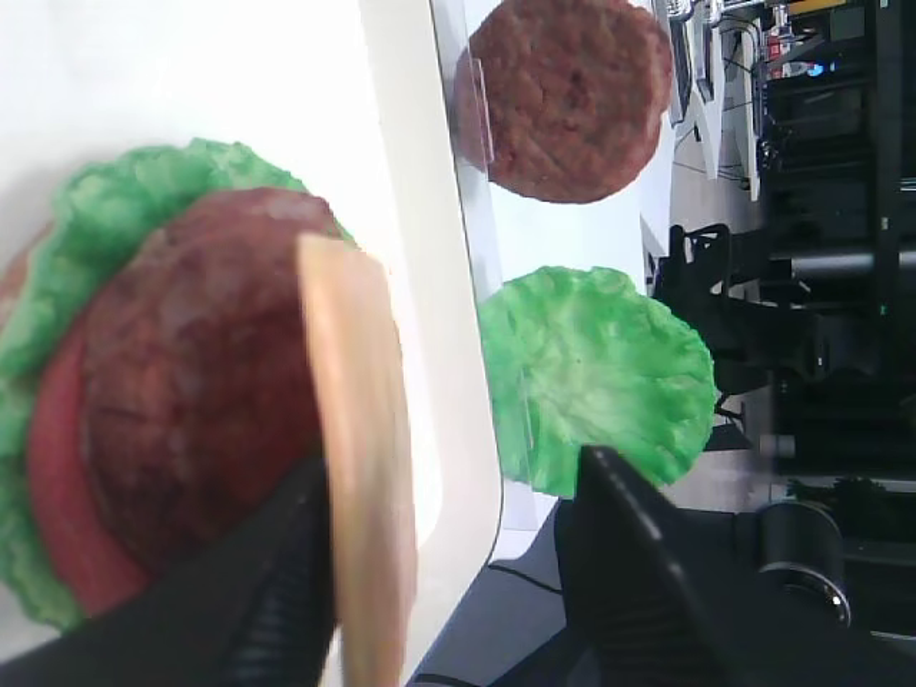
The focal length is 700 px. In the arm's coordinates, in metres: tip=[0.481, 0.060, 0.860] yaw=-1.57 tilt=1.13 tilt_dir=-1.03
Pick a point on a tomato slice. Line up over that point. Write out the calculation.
Tomato slice: at (90, 561)
Going straight down, the gripper lands at: (114, 455)
Error right in the image ≈ -0.033 m
Error up in the image ≈ -0.013 m
Image right, in the arm's axes = (cos(yaw), sin(yaw)) = (cos(-1.57), sin(-1.57)) = (0.001, -1.000)
Image up, in the arm's axes = (-sin(yaw), cos(yaw)) = (1.000, 0.001)
Move = error right · image right + error up · image up = -0.033 · (0.001, -1.000) + (-0.013) · (1.000, 0.001) = (-0.013, 0.033) m
Goal = tip + move = (0.481, 0.060) + (-0.013, 0.033) = (0.468, 0.093) m
Distance to move = √((-0.013)² + 0.033²) = 0.035 m
Lined up already (within 0.02 m)? 0.035 ≥ 0.02, so no
